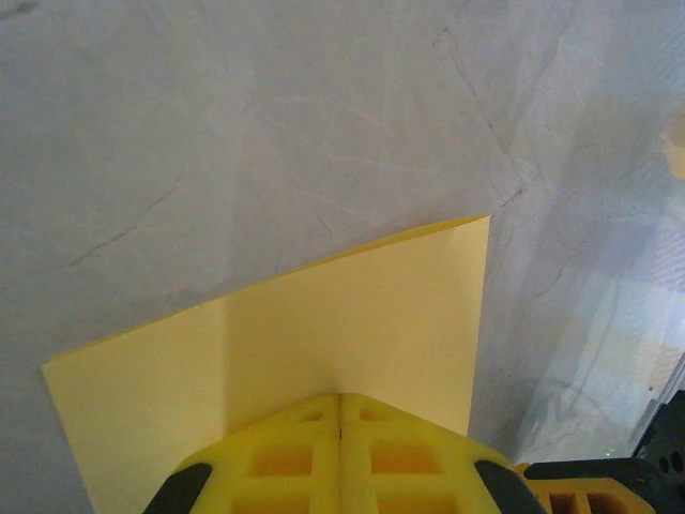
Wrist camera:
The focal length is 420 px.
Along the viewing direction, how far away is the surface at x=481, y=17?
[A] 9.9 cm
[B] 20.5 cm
A
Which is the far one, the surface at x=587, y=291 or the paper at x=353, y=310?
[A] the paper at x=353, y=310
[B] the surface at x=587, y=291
B
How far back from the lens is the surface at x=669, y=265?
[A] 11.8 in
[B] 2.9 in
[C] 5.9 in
A
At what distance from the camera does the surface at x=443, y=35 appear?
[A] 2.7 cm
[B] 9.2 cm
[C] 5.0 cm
B
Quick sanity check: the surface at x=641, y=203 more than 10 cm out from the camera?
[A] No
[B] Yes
B
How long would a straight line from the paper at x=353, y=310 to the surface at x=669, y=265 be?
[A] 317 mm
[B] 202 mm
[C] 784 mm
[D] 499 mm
A
